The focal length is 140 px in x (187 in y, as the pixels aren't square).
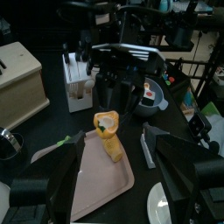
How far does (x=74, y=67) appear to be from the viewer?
0.372m

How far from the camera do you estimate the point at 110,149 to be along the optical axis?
13.36 inches
